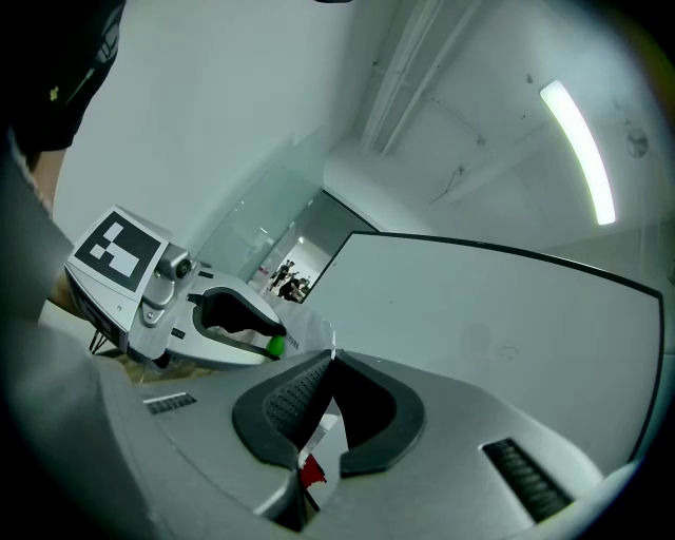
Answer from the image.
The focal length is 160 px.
From the camera's viewpoint, the farther of point 319,155 and point 399,153 is point 399,153.
The camera is separated from point 439,181 by 7 feet.
From point 319,155 to point 432,295 it is 5 feet.
In this photo, of point 404,239 and point 432,295, the one closer to the camera is point 432,295.
Measured from the camera, point 398,151 is 7 feet away.
The straight-line distance between point 209,341 and point 398,151 is 9 feet.
